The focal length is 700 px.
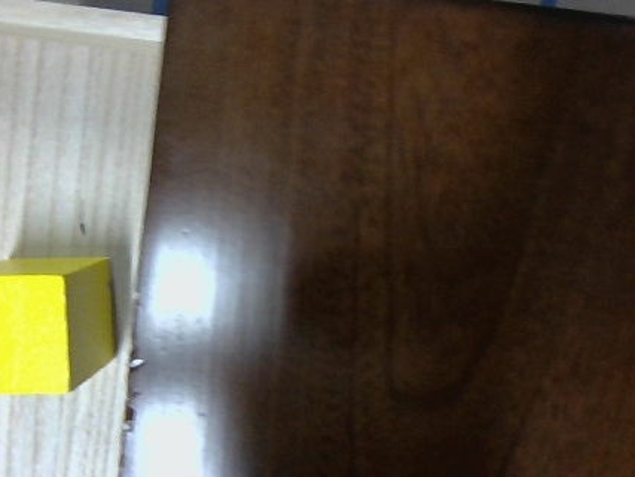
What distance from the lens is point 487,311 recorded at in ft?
0.791

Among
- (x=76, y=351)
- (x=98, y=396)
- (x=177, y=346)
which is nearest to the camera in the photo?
(x=177, y=346)

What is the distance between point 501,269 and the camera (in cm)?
23.8

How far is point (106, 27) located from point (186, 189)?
8.9 cm

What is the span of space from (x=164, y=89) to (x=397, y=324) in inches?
4.41

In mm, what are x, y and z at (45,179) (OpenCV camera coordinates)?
(-121, -26, 319)

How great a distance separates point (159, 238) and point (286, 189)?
4.6 cm

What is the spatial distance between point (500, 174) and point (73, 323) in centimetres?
17.8

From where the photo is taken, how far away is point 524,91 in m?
0.226

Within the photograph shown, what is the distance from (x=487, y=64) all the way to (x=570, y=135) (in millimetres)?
37

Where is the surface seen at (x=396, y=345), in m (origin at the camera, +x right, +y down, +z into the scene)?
(0.028, 0.038, 0.246)

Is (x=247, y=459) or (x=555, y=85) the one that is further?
(x=247, y=459)

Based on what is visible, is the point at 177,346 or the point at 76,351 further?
the point at 76,351

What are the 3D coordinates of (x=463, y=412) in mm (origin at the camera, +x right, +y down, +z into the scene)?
(53, 63, 248)

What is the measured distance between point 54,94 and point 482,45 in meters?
0.190

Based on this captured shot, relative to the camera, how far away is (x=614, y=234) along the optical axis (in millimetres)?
233

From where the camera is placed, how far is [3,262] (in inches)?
12.44

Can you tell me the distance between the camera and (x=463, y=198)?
234 millimetres

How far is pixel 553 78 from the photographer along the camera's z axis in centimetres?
22.5

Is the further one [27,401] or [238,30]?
[27,401]

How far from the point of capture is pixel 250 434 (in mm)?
253

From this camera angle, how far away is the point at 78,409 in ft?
1.106

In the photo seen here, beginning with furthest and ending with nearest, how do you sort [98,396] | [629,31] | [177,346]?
[98,396] → [177,346] → [629,31]
